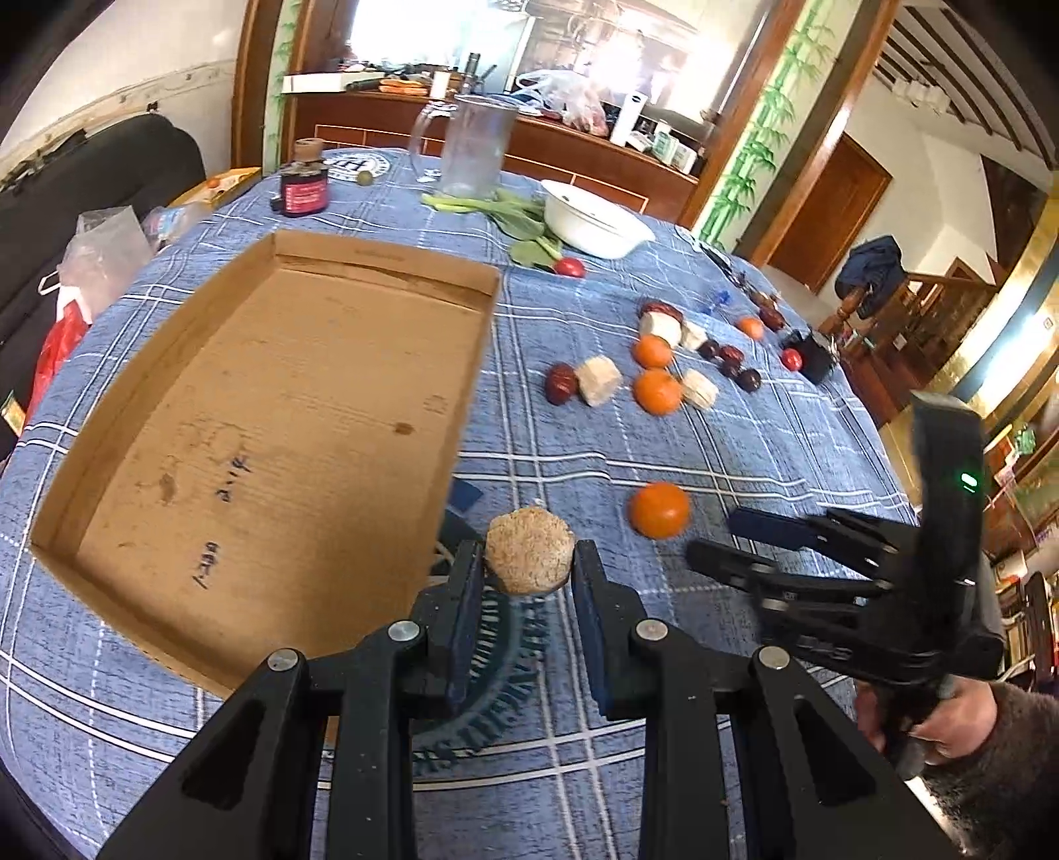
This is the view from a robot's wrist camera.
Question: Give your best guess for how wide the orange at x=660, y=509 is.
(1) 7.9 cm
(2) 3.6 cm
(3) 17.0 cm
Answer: 2

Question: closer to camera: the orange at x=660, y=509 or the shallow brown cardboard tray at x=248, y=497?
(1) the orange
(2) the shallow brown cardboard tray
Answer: 2

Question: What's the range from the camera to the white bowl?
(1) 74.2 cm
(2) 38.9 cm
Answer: 2

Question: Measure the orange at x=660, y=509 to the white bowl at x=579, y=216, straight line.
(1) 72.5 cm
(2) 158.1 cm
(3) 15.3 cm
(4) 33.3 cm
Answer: 4

